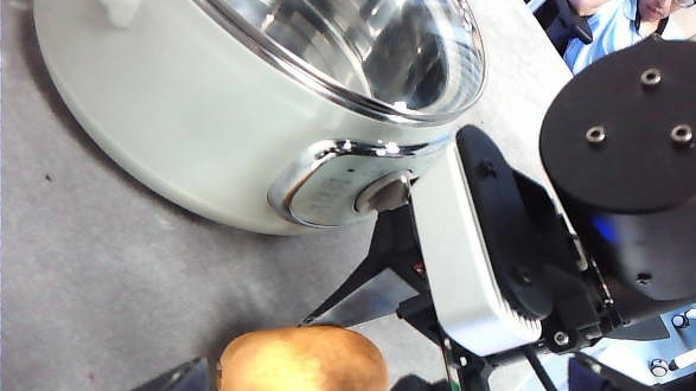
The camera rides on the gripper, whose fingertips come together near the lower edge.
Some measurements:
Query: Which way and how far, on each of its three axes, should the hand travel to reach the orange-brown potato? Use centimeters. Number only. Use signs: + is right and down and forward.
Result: (-5.0, +6.7, +10.5)
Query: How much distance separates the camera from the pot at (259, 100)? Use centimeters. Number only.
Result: 24.3
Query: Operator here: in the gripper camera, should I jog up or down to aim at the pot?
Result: up
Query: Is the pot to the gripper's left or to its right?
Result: left
